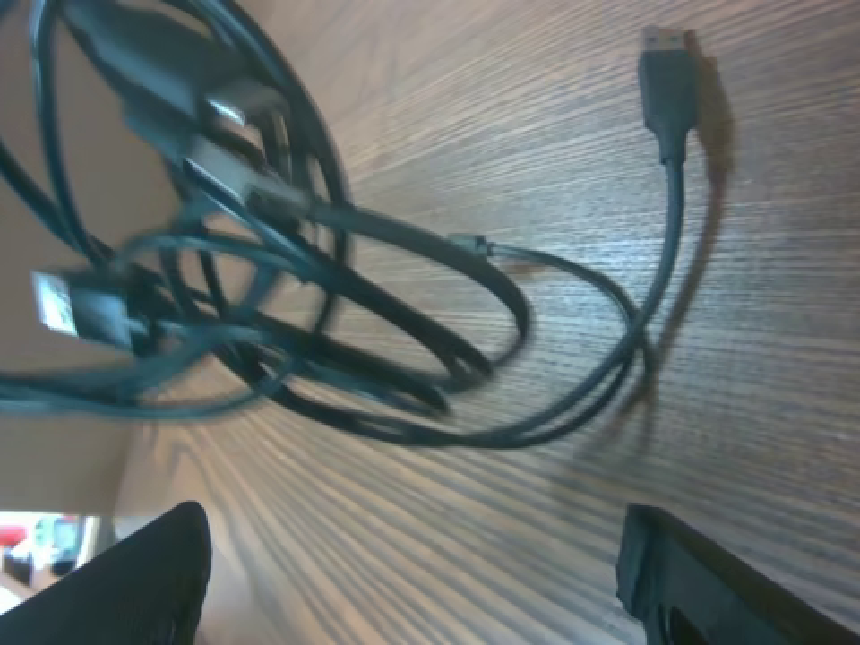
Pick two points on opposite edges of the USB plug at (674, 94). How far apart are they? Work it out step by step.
True span ≈ 1.5 cm
Edges: (641, 97), (695, 93)
Apparent span = sqrt((695 - 641)^2 + (97 - 93)^2) = 54 px
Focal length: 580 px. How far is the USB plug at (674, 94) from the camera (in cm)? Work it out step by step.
Depth = focal length * true span / apparent span = 580 * 1.5 / 54 = 16.1 cm
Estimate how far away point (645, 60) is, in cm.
17.7
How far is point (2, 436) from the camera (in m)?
0.795
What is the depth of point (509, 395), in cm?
20.9
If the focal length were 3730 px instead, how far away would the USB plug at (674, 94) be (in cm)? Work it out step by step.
Depth = focal length * true span / apparent span = 3730 * 1.5 / 54 = 103.6 cm
